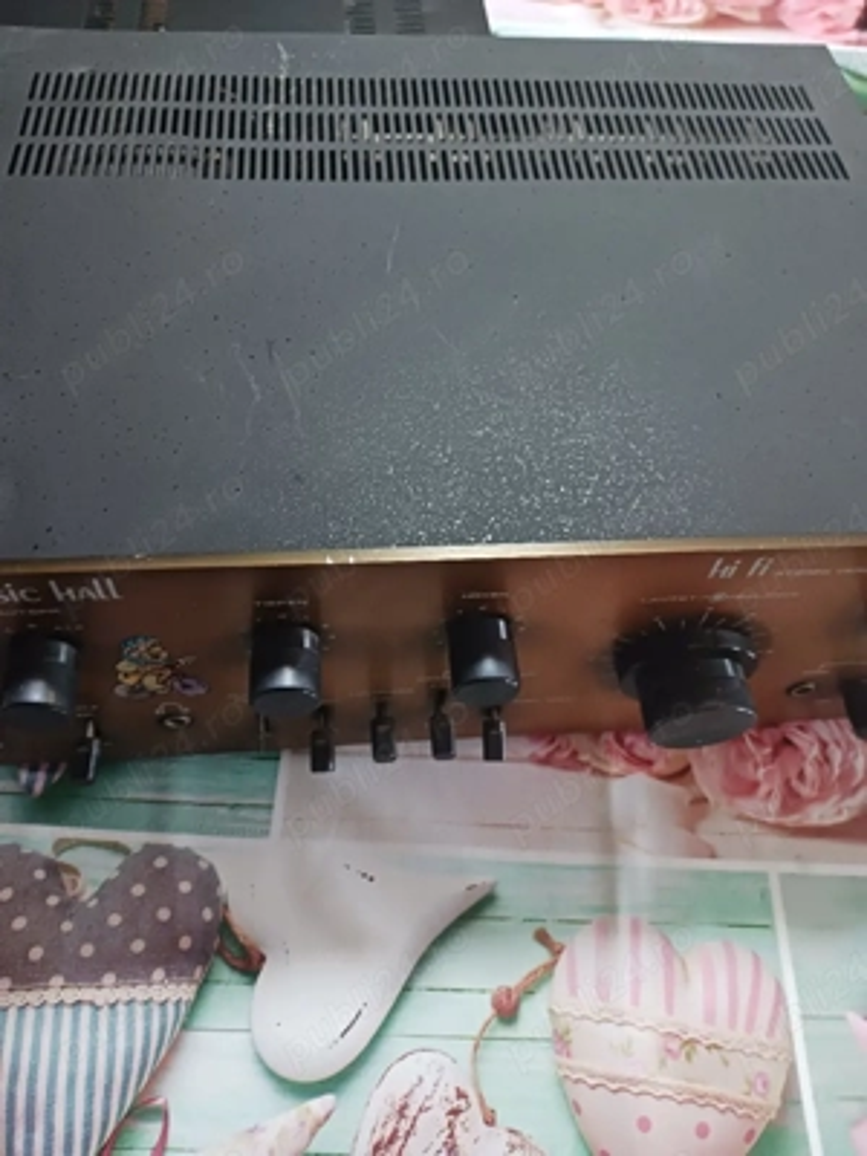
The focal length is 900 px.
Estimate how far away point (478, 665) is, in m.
0.31
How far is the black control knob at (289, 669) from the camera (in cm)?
32.1
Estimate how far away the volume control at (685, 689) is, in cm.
35.7
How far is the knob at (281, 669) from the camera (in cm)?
32.1
